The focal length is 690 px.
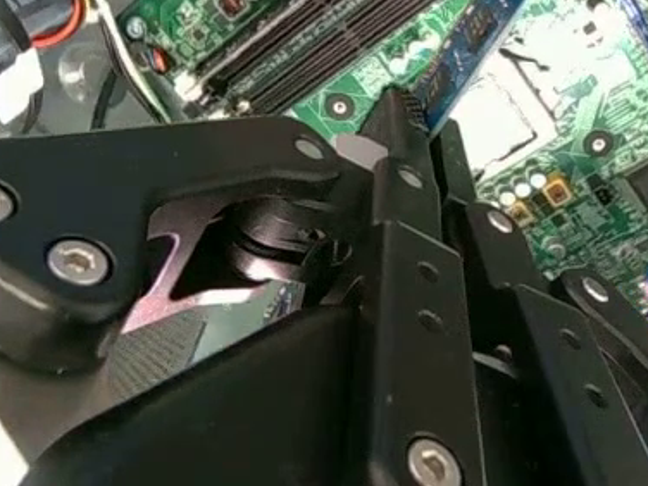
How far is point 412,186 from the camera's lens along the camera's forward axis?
0.401ft

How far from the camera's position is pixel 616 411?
3.41 inches

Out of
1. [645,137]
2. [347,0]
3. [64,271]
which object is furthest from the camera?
[645,137]

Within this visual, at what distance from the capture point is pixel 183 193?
94 millimetres

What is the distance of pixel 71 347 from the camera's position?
2.94 inches

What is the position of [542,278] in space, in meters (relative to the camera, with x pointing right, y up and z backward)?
(0.039, -0.006, -0.122)

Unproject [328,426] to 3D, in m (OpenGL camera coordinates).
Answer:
(0.001, -0.020, -0.075)

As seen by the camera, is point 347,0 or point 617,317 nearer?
point 617,317

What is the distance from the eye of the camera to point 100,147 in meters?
0.093

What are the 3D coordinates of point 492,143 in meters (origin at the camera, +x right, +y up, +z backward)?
(0.067, 0.040, -0.268)

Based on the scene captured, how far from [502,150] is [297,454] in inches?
8.66

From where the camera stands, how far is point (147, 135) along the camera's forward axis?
100 mm

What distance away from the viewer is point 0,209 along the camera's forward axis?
0.077 m

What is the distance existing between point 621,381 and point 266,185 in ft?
0.213

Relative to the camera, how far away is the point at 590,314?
115 mm

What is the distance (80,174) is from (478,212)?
74 mm

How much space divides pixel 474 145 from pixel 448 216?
14.5 cm

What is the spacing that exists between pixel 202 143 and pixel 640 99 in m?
0.213

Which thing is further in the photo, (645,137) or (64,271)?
(645,137)

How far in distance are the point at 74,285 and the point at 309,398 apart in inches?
1.10

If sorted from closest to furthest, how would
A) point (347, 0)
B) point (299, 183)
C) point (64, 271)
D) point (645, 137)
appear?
point (64, 271) < point (299, 183) < point (347, 0) < point (645, 137)

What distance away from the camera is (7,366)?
7.5 cm

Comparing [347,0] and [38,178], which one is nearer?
[38,178]
